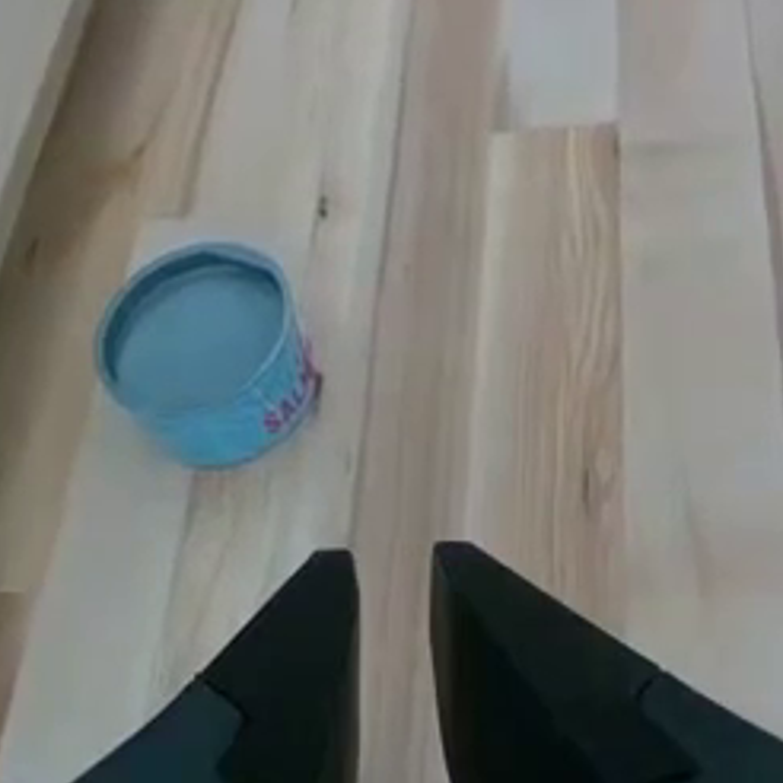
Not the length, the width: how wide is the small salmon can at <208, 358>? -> about 6.3 centimetres
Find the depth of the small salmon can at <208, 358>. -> about 32.4 centimetres
